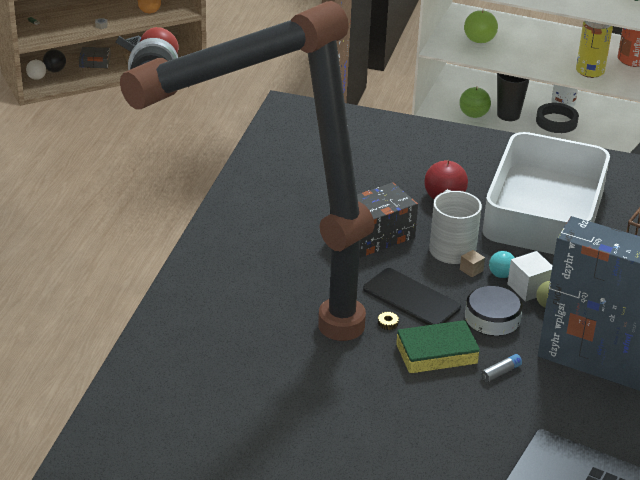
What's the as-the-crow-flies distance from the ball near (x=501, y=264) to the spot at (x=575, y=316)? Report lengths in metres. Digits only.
0.22
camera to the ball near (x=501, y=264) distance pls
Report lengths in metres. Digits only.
2.24
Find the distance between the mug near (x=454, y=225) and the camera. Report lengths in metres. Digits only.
2.25
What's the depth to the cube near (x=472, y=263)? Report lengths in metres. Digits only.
2.25
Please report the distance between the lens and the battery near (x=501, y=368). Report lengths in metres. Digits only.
2.07
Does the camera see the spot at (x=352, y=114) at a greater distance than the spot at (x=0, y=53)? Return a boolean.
false
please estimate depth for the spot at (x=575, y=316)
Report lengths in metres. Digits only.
2.04
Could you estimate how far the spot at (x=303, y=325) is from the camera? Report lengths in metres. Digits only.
2.16
